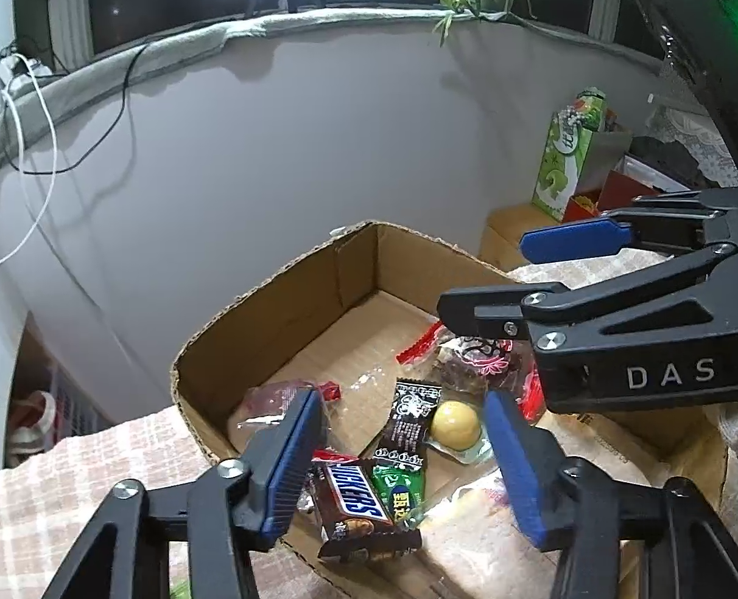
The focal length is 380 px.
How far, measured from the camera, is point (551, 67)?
0.591 m

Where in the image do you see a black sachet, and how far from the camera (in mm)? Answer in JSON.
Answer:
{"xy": [408, 424], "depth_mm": 189}

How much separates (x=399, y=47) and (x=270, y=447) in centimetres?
57.8

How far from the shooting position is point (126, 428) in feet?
0.665

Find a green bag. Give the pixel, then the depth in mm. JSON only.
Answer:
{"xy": [570, 157], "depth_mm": 688}

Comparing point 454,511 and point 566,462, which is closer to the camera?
point 566,462

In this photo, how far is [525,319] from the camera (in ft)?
0.324

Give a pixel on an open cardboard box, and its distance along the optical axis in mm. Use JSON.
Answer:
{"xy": [265, 321], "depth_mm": 210}

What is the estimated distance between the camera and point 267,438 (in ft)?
0.303

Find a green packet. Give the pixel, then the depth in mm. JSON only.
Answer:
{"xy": [399, 488], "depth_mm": 171}

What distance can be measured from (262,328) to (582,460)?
0.178 metres

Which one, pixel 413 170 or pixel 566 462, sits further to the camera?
pixel 413 170

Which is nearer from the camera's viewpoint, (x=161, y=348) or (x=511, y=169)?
(x=161, y=348)

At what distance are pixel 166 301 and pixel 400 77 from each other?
54.0 cm

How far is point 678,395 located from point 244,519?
3.84 inches

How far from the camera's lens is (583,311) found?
0.082 meters

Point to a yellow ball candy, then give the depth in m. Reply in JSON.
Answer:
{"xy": [455, 422], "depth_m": 0.185}

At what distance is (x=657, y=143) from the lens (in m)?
0.760

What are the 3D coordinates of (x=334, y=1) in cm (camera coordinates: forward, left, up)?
(43.8, 6.5, 45.4)

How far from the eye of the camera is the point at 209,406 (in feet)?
0.628

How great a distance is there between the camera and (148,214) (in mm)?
487

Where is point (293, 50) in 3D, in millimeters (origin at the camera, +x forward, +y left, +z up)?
(427, 112, 341)
